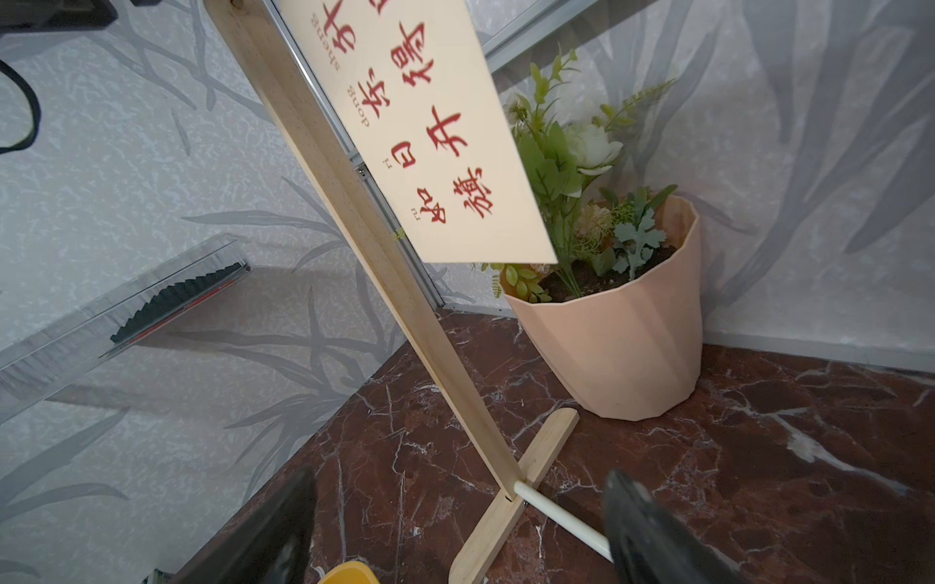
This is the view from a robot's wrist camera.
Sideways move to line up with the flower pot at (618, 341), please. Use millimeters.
145 to the right
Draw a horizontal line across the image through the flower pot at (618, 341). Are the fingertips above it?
no
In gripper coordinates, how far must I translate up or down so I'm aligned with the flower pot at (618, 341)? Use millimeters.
82 down
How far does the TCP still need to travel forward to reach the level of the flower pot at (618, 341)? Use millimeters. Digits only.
188
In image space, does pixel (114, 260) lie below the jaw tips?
no
